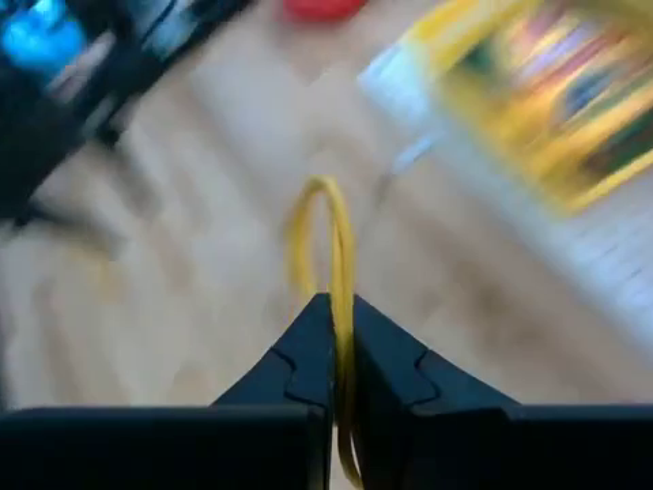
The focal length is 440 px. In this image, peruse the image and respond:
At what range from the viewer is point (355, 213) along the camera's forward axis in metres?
0.451

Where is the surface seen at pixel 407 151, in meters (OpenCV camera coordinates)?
(0.082, -0.096, 0.460)

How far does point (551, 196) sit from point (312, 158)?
29.0cm

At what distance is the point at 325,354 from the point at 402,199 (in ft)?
1.250

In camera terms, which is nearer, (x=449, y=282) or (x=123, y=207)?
(x=449, y=282)

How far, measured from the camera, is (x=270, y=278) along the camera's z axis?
0.452 meters

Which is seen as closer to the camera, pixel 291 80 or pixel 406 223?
pixel 406 223

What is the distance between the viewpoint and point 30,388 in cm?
48.8

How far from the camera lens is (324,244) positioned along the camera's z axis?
0.446m

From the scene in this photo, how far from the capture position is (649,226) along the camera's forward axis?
363mm

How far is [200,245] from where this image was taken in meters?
0.493

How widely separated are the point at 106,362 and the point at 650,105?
0.513 meters

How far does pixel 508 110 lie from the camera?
266 mm

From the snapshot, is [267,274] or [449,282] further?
[267,274]

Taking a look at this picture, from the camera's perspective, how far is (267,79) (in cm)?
56.0

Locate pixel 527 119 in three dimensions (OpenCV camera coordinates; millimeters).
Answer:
(114, -72, 258)

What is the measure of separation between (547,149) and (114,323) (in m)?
0.454
